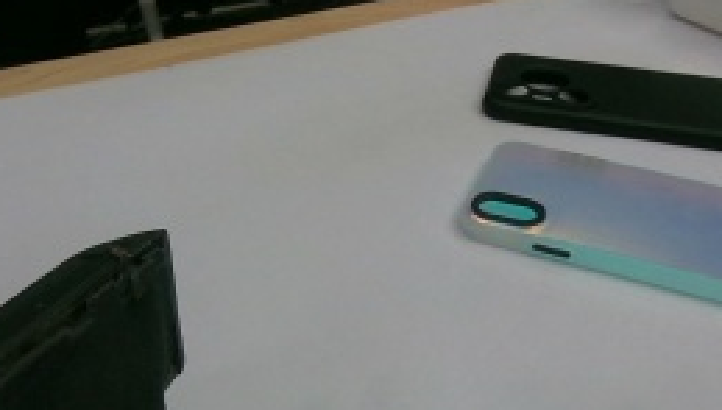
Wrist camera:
**Between the surface at [112, 87] and the surface at [478, 9], which is nearer the lens?**
The surface at [112, 87]

**I'm trying to figure out if the surface at [168, 179] or the surface at [505, 327] is closer to the camera. Which?**
The surface at [505, 327]

**Where along the depth axis is the surface at [260, 244], counting from the camera?**
26.4 cm

**Tell me how far into the scene the surface at [433, 216] sits, measured from the camera.**
27.5 cm

**Can you measure the surface at [168, 179] to the surface at [673, 313]?**
23.6 cm

